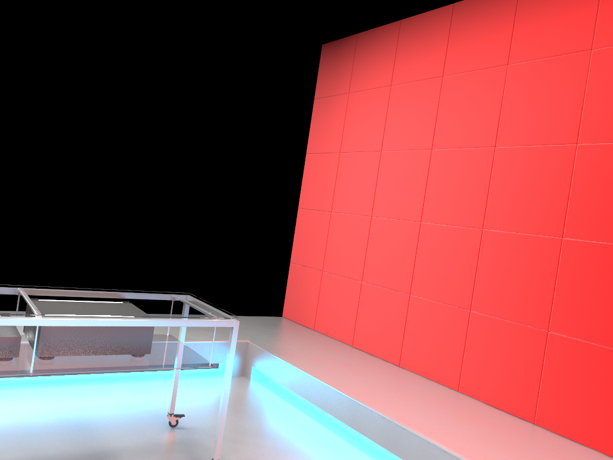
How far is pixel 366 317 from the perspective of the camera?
3945 mm

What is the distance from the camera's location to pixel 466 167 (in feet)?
11.0

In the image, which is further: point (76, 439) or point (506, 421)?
point (506, 421)

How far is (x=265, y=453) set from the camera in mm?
2572

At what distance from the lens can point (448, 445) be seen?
2.34 meters

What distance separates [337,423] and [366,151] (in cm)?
206

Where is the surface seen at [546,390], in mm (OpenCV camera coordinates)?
(1260, 839, 2783)

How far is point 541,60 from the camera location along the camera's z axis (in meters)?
3.02

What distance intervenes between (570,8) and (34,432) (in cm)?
348

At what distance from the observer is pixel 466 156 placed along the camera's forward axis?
133 inches

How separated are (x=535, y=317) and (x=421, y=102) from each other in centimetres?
167

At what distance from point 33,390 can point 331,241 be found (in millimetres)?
2389

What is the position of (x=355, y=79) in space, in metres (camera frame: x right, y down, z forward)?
(0.40, -1.23, 4.37)

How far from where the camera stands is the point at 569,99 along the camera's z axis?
2.86 metres

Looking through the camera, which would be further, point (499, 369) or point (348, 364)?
point (348, 364)

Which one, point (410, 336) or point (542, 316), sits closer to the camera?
point (542, 316)

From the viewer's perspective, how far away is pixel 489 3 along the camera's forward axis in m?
3.35

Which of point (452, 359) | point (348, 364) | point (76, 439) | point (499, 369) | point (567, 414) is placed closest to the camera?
point (76, 439)

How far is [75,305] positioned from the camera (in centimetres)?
204

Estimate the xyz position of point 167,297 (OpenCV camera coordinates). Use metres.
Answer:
(-0.65, 0.32, 2.50)

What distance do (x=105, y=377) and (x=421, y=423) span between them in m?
1.95

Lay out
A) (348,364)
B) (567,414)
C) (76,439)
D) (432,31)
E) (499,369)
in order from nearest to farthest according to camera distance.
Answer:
(76,439), (567,414), (499,369), (348,364), (432,31)

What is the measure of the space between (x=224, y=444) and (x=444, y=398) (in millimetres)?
1275
